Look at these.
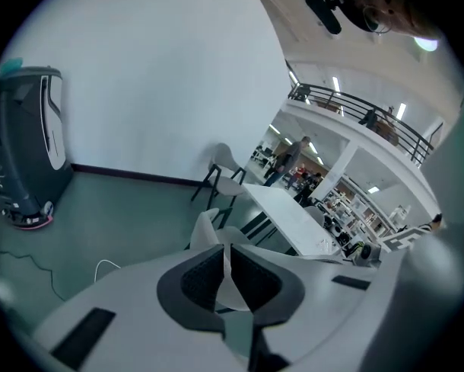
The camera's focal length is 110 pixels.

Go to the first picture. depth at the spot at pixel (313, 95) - 270.6 cm
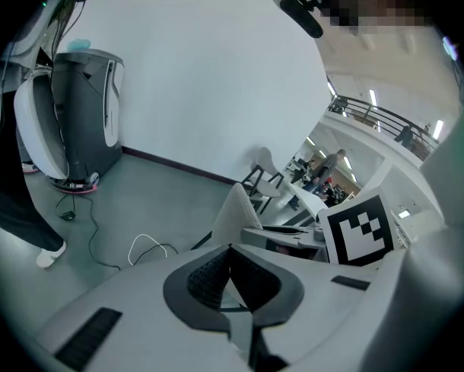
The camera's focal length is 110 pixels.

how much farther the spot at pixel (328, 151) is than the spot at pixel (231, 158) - 289.9 cm
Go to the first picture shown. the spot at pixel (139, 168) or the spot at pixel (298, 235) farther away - the spot at pixel (139, 168)
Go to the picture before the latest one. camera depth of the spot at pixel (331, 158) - 419.9 cm
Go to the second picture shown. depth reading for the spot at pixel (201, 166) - 155.7 cm
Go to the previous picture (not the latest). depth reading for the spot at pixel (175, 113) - 99.8 cm
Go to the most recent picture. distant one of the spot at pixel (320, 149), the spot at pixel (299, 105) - the spot at pixel (320, 149)
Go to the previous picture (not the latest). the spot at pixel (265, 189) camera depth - 88.0 cm
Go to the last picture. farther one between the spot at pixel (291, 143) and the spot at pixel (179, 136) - the spot at pixel (291, 143)
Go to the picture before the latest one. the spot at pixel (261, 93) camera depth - 124.9 cm
